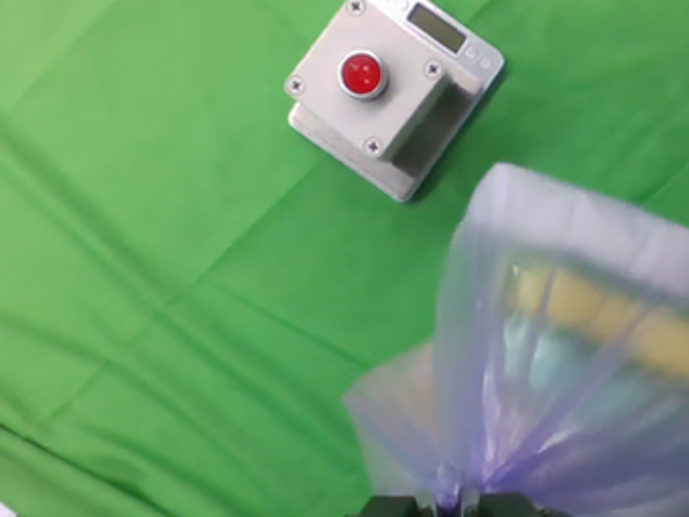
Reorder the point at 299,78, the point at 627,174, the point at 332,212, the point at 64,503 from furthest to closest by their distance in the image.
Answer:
the point at 64,503 > the point at 332,212 > the point at 627,174 > the point at 299,78

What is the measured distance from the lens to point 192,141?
0.681 m

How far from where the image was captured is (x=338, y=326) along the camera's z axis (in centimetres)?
67.0

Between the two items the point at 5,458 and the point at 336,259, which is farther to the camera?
the point at 5,458

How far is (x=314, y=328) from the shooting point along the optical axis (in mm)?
674

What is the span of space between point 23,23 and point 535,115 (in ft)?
1.224

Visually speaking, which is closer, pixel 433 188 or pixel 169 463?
pixel 433 188

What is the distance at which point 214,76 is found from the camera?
26.57 inches

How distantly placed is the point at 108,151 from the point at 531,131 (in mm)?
306

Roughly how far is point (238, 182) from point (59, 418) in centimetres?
22.1

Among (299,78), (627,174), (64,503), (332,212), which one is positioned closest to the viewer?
(299,78)

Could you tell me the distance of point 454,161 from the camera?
0.646 m

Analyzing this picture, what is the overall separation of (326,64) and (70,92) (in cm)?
23.0

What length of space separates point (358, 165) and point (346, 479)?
0.747ft

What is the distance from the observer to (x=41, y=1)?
2.276ft

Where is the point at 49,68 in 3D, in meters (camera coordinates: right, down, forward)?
(-0.210, -0.137, 0.696)

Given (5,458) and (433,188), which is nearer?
(433,188)

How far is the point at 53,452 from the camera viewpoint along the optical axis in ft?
2.350

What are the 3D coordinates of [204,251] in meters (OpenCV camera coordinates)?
(-0.101, -0.005, 0.686)

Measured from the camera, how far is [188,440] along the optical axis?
69.8 cm

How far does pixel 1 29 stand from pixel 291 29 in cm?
21.1

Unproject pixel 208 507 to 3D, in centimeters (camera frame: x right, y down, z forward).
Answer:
(-9.9, 18.4, 69.9)

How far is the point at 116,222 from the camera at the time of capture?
69.7cm
